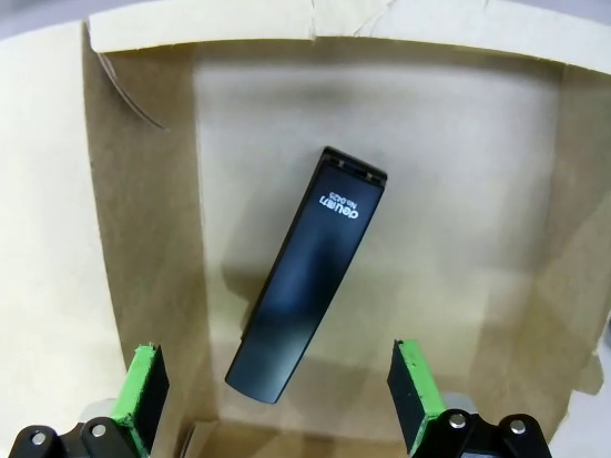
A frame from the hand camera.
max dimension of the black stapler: 12.2 cm
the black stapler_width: 2.9 cm
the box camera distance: 17.1 cm
